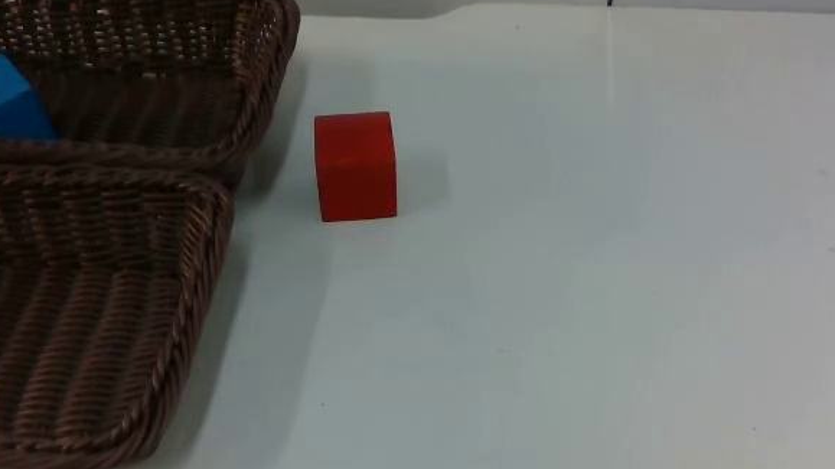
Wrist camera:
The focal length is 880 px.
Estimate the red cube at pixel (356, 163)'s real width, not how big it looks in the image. about 4.9 centimeters
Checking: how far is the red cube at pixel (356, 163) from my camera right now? about 54.0 centimeters
